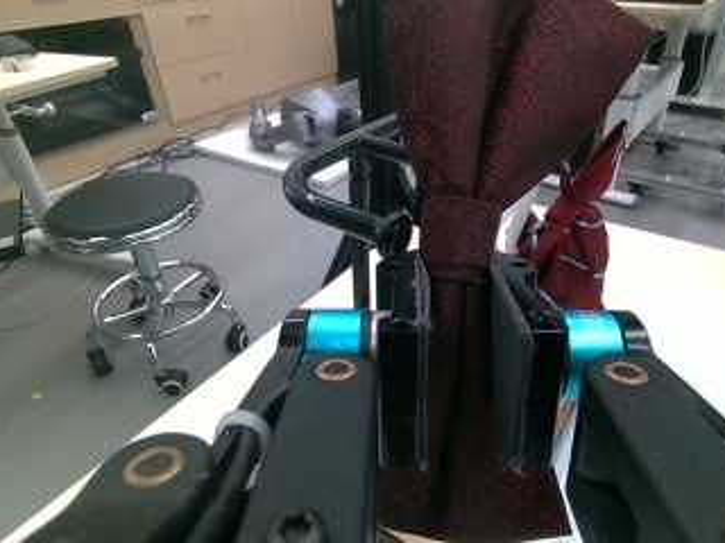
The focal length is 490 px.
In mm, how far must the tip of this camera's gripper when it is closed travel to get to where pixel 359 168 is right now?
96

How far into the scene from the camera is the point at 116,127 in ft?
7.78

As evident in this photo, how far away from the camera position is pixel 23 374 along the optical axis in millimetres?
1305

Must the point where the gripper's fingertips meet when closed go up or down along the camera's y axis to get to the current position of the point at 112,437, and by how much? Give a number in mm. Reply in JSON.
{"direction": "down", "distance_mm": 357}

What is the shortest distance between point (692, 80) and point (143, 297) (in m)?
2.97

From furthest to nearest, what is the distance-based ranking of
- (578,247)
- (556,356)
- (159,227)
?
(159,227)
(578,247)
(556,356)

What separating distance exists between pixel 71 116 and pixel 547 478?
258.4 cm

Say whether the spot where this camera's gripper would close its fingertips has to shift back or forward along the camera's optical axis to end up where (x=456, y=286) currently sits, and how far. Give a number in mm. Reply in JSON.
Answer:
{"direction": "back", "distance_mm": 28}

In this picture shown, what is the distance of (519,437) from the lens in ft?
0.24

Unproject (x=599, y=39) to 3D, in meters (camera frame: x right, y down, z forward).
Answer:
(0.042, -0.041, 0.083)

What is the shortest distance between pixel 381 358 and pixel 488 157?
0.126 feet

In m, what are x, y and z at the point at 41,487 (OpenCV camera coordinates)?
(-0.639, 0.434, 1.036)

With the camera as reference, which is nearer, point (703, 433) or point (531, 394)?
point (703, 433)

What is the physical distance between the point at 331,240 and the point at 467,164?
1.69 metres

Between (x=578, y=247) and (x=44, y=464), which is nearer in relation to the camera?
(x=578, y=247)

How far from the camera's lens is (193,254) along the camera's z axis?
1740mm

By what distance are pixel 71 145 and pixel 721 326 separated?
2.52 meters

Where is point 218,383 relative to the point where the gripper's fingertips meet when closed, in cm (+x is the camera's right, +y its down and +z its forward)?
(-12.5, 7.6, 26.2)

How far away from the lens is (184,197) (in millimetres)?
1110

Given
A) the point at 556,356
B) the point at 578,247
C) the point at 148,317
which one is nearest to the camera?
the point at 556,356

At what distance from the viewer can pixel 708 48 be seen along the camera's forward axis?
2577mm

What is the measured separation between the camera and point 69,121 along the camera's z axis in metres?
2.21

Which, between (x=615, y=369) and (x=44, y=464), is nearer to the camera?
(x=615, y=369)

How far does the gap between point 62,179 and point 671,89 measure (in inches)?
107.60

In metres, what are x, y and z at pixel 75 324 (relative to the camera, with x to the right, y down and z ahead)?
(-0.804, 0.150, 1.452)

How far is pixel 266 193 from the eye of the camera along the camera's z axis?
210.6 centimetres

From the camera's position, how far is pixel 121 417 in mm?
1163
